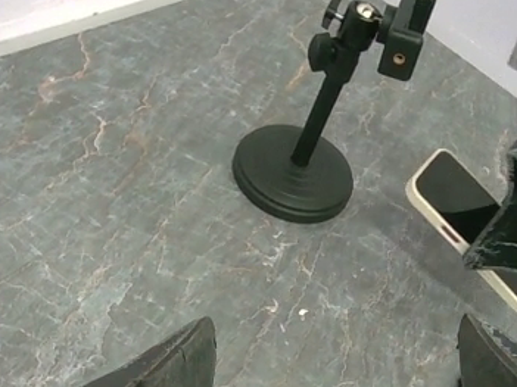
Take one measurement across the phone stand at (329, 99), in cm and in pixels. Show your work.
Real size: about 18.3 cm
Opposite edges: (273, 213), (375, 9)
Size in the image = sqrt((375 - 273)^2 + (213 - 9)^2) = 228 px
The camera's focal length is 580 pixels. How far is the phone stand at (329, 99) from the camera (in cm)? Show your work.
Depth = focal length * real size / size in the image = 580 * 18.3 / 228 = 46.6 cm
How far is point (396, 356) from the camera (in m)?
0.460
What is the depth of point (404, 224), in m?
0.554
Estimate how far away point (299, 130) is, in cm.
55.4
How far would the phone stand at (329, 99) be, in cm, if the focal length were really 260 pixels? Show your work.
Depth = focal length * real size / size in the image = 260 * 18.3 / 228 = 20.9 cm
